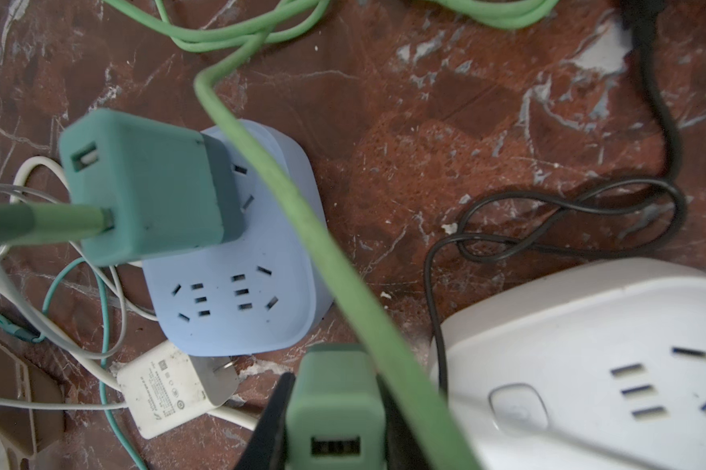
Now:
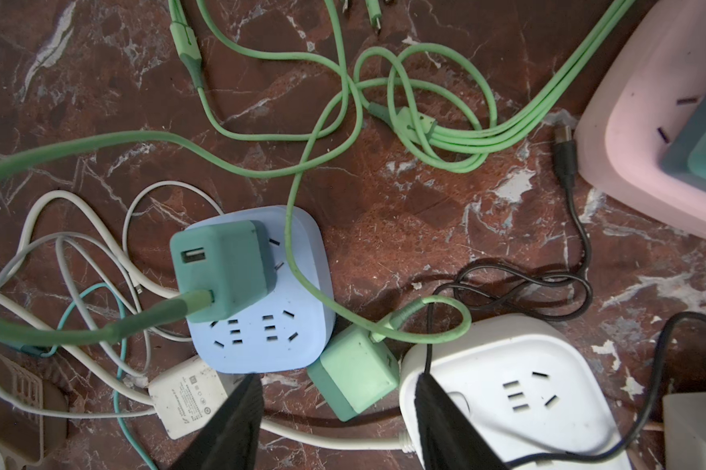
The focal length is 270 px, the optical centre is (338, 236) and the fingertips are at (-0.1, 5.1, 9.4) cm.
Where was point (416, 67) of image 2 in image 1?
out of view
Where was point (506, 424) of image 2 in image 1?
[617, 444]
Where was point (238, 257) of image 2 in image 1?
[159, 166]
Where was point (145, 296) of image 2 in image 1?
[124, 269]
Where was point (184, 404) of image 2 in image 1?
[155, 395]
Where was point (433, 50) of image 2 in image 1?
out of view
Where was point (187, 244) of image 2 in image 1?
[77, 141]
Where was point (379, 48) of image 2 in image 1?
out of view
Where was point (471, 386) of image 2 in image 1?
[548, 374]
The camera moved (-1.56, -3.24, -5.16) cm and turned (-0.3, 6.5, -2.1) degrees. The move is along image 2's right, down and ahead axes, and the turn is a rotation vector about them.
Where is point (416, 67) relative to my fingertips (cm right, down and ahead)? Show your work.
Match in image 1: out of view, so can't triangulate
Estimated depth ≈ 16.0 cm
Right of the camera ≈ 4.6 cm
Down from the camera ≈ -9.4 cm
Offset = (right, down, depth) - fingertips = (4.6, -9.4, 16.0) - (-0.1, 5.1, 9.4) = (4.7, -14.5, 6.6) cm
Between the fingers? no
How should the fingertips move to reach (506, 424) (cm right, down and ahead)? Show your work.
Match in image 1: (617, 444)
Lens distortion: small
Without the rotation = (617, 444) rotated by (0.3, -6.5, 2.1) degrees = (553, 430)
Parallax in x = 553 - 506 = 47 px
Pixels from centre = 553 - 338 = 215 px
Depth = (focal length * move right - pixels from centre * move ahead) / parallax = (270 * (-1.56) - 215 * (-5.16)) / 47 = (-421.2 - (-1109.4)) / 47 = 688.2 / 47 = 14.6 cm
Right of the camera ≈ 9.1 cm
Down from the camera ≈ 9.5 cm
Offset = (right, down, depth) - fingertips = (9.1, 9.5, 14.6) - (-0.1, 5.1, 9.4) = (9.2, 4.4, 5.2) cm
Between the fingers? no
